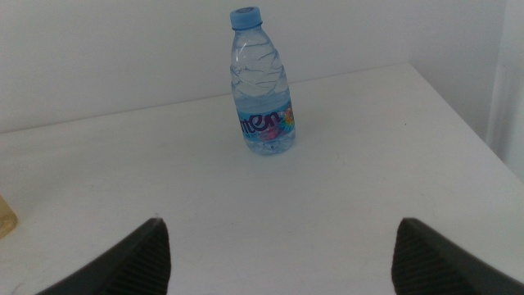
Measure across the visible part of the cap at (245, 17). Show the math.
True size ≈ 3.0 cm
Edge pixels: (230, 21), (259, 15)
Size in the image = √((259 - 230)² + (21 - 15)²) = 30 px
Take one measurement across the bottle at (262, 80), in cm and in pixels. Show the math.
True size ≈ 6.3 cm
Edge pixels: (231, 87), (285, 75)
Size in the image = √((285 - 231)² + (87 - 75)²) = 55 px
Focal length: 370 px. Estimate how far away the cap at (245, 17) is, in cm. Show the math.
Distance from the camera = focal length × true size / size in the image = 370 × 3.0 / 30 = 37.0 cm
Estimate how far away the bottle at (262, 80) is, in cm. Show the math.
Distance from the camera = focal length × true size / size in the image = 370 × 6.3 / 55 = 42.4 cm
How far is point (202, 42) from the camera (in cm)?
60.8
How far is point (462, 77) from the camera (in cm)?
65.3
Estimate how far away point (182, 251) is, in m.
0.348
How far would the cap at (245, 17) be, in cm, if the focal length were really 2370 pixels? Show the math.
Distance from the camera = focal length × true size / size in the image = 2370 × 3.0 / 30 = 237.0 cm
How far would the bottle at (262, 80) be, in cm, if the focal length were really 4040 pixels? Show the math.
Distance from the camera = focal length × true size / size in the image = 4040 × 6.3 / 55 = 462.8 cm
